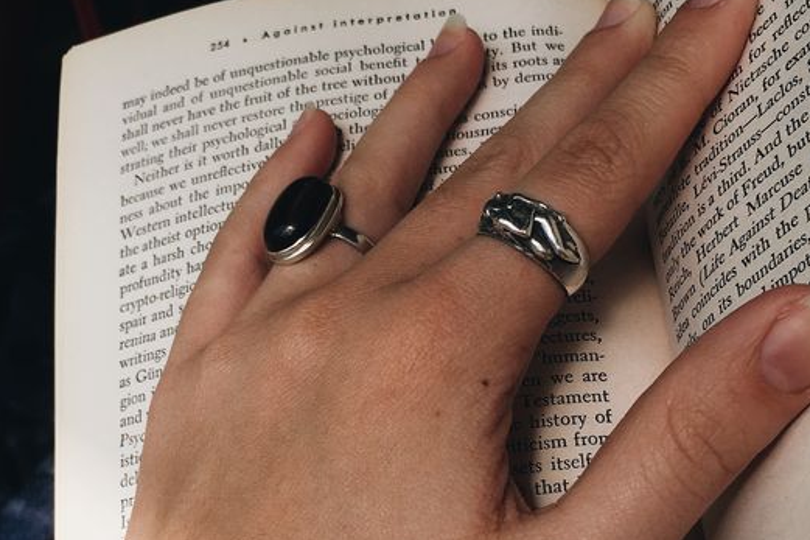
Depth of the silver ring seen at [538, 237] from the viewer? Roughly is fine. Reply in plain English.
Relative to the camera, the silver ring seen at [538, 237] sits at a depth of 27 cm.
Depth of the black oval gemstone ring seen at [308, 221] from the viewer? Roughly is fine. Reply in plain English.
Relative to the camera, the black oval gemstone ring seen at [308, 221] sits at a depth of 30 cm.
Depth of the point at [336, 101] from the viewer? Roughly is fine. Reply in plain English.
Relative to the camera, the point at [336, 101] sits at a depth of 32 cm.
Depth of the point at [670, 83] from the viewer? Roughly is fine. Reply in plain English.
Relative to the camera, the point at [670, 83] sits at a depth of 28 cm.
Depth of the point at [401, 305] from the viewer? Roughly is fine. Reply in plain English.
Relative to the camera, the point at [401, 305] sits at a depth of 27 cm.
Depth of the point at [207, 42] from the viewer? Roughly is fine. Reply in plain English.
Relative to the camera, the point at [207, 42] sits at a depth of 33 cm.
